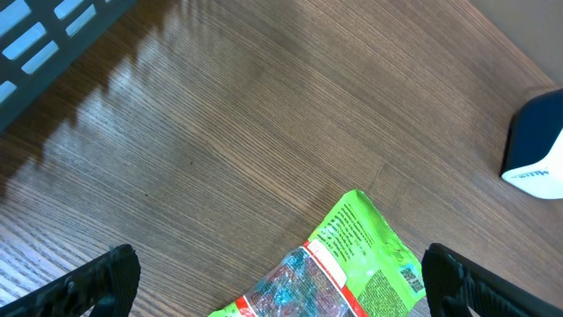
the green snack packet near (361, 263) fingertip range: 19.6 cm
